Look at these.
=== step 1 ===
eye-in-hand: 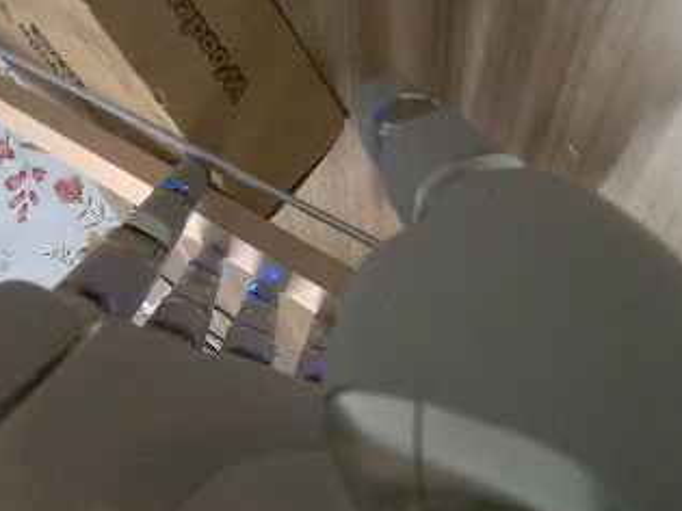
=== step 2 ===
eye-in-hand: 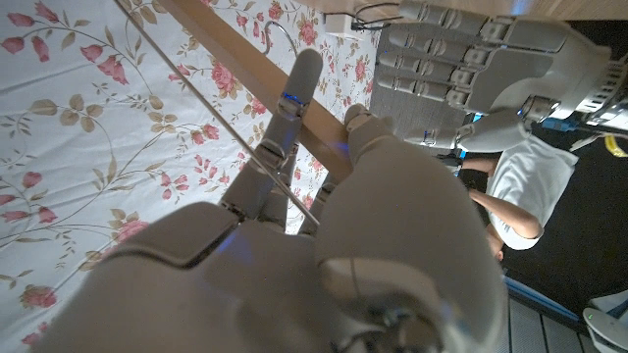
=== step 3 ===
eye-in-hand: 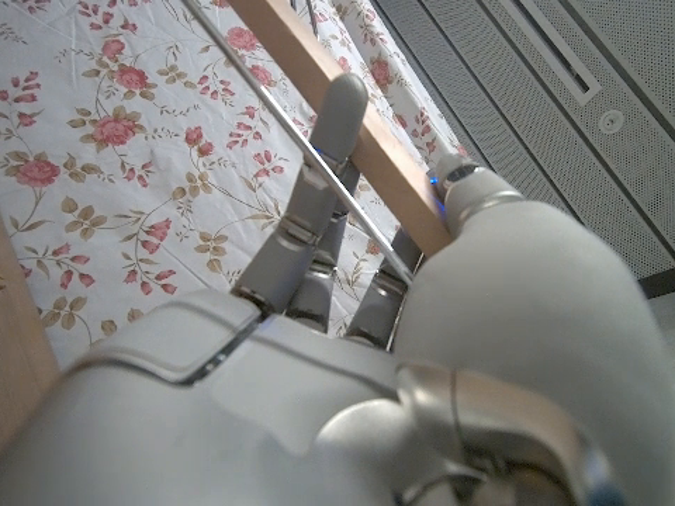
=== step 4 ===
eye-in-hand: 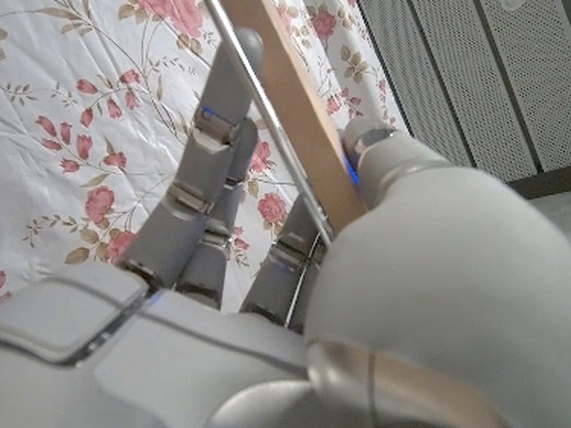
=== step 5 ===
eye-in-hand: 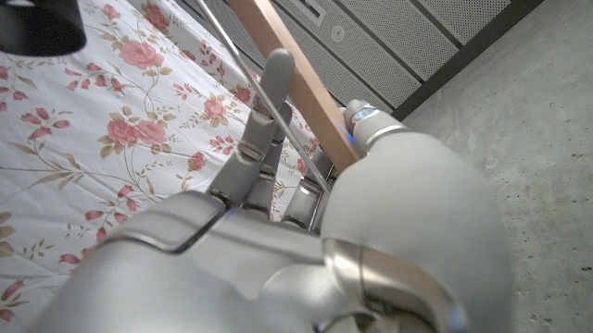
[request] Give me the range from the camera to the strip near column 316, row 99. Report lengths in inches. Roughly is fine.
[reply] ~5 inches
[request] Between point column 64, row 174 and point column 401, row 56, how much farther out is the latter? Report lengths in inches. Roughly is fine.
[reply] ~29 inches
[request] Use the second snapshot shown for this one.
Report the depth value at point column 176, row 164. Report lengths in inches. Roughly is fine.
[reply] ~18 inches
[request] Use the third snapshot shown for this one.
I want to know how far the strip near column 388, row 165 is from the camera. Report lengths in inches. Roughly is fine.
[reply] ~5 inches
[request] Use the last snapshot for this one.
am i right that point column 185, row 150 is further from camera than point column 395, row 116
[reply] no
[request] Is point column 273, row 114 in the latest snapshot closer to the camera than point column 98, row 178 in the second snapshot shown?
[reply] yes
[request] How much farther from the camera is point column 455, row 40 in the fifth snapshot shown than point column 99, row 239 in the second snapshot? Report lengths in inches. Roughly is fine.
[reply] 22 inches
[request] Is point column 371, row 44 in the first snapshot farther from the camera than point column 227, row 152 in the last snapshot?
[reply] no
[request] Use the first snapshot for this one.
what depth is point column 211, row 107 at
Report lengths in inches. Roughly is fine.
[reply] ~7 inches
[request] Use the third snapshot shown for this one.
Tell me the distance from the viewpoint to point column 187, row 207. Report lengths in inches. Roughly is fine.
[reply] ~22 inches
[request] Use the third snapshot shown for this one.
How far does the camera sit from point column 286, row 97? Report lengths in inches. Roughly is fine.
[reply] ~27 inches
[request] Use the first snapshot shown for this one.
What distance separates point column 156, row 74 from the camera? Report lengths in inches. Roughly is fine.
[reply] ~7 inches
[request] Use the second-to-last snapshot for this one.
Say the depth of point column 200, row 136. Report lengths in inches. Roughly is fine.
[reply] ~4 inches
